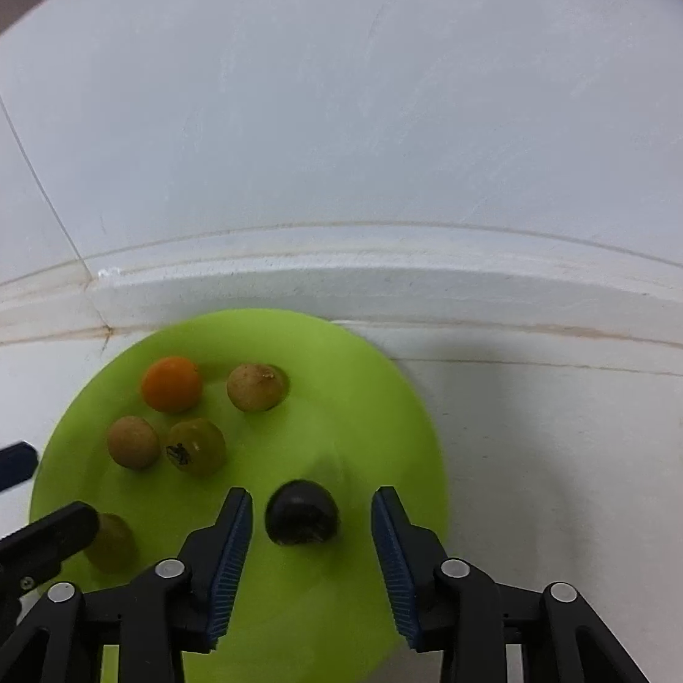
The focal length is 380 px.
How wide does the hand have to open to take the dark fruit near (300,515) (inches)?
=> roughly 1.1 in
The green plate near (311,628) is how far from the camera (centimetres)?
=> roughly 13.1 cm
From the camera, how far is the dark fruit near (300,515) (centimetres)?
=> roughly 14.2 cm
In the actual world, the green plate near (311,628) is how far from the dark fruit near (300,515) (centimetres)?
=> roughly 4.8 cm
